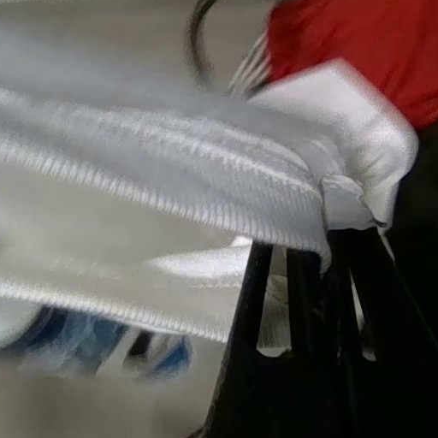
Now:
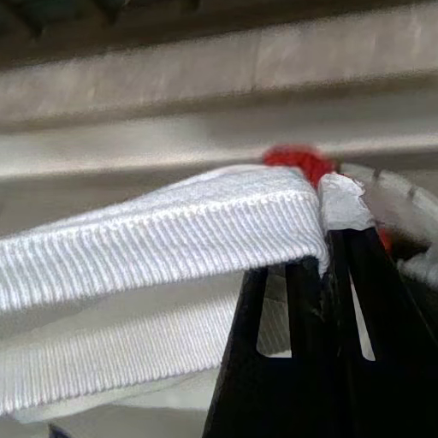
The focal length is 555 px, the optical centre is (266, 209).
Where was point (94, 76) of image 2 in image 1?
out of view
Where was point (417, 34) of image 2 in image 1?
out of view
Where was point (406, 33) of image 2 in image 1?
out of view
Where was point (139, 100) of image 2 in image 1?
out of view
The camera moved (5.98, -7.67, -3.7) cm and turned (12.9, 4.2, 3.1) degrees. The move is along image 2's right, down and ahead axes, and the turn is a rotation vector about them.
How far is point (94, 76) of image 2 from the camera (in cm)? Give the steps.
Same point in image 1: out of view, so can't triangulate
Estimated depth ≈ 76.6 cm
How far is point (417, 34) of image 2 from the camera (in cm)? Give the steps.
Same point in image 1: out of view, so can't triangulate
Estimated depth ≈ 58.5 cm
